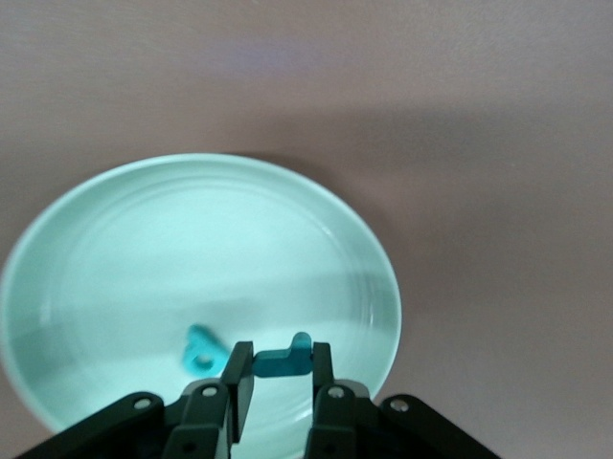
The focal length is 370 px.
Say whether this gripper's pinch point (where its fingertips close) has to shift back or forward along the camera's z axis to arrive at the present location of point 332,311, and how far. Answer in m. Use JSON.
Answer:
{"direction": "forward", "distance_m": 0.049}

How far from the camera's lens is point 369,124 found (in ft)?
0.602

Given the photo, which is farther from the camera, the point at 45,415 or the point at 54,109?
the point at 45,415

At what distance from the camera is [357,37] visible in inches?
6.63

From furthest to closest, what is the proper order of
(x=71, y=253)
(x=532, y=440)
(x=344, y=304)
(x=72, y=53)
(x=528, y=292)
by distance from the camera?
(x=532, y=440)
(x=528, y=292)
(x=344, y=304)
(x=71, y=253)
(x=72, y=53)

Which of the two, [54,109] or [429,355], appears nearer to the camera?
[54,109]

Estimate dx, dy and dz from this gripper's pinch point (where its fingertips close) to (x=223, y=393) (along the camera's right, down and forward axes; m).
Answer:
(-0.016, -0.008, -0.047)

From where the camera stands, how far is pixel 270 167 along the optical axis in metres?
0.165

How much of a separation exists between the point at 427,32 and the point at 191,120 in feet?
0.386

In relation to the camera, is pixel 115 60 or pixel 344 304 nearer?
pixel 115 60

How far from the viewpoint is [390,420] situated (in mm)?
104

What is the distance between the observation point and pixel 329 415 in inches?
4.16

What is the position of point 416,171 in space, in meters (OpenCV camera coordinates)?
(0.057, -0.031, 0.195)

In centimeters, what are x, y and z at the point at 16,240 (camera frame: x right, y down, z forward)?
(-14.7, 0.5, 18.4)

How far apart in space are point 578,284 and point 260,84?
0.230 metres

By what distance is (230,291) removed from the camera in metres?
0.203

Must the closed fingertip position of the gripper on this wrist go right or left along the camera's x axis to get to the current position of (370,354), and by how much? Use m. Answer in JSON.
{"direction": "right", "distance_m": 0.046}

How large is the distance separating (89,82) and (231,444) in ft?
0.524

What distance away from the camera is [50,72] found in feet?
0.523

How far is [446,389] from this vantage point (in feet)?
0.835

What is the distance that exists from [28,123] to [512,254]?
0.862ft

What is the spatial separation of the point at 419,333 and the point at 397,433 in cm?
14.0

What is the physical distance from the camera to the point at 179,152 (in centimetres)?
17.8

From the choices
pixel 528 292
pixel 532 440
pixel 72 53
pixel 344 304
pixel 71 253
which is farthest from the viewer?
pixel 532 440

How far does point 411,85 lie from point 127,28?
130 mm

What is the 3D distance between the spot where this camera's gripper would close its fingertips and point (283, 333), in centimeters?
5.3

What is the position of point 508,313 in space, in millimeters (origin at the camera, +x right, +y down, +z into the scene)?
(128, 53, 237)
